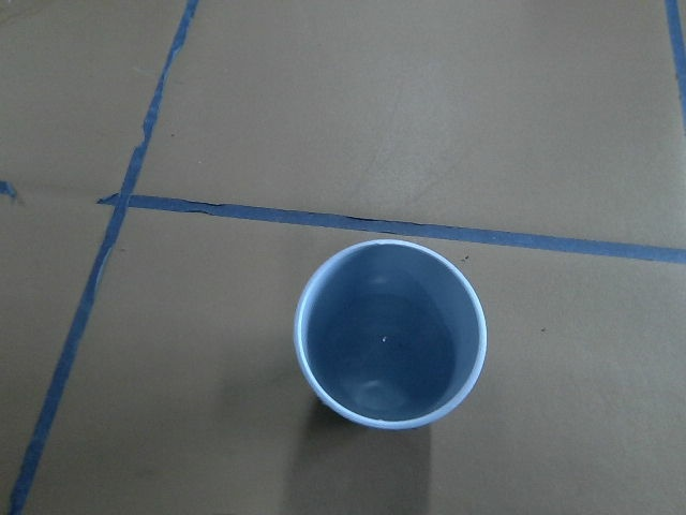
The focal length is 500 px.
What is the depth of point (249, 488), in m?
0.277
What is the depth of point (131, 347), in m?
0.310
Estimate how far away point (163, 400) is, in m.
0.297
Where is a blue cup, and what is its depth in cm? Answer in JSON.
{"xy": [389, 335], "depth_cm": 29.2}
